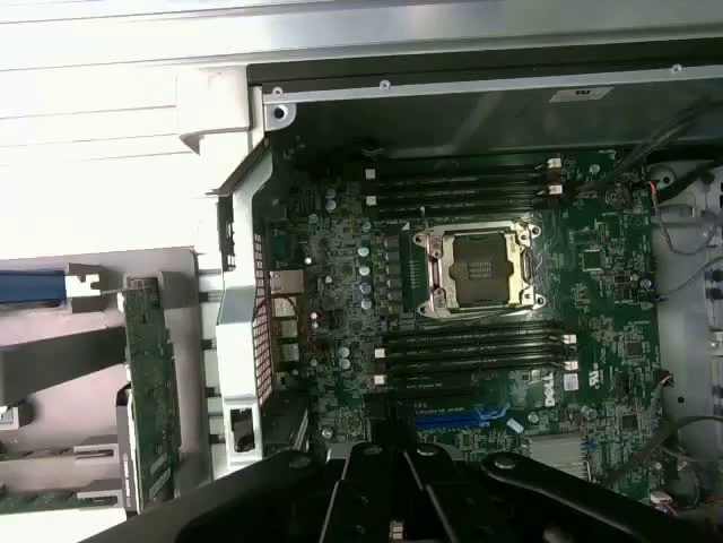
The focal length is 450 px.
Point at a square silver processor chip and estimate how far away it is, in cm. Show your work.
Pixel: (480, 266)
Edge pixels: (428, 272), (532, 266)
Size in pixels = √((532 - 428)² + (272 - 266)²) = 104 px
True size ≈ 8.3 cm
Distance = focal length · true size / size in pixels = 450 · 8.3 / 104 = 35.9 cm
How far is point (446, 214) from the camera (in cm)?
35.5
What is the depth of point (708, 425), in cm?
35.5
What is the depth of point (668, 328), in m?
0.359
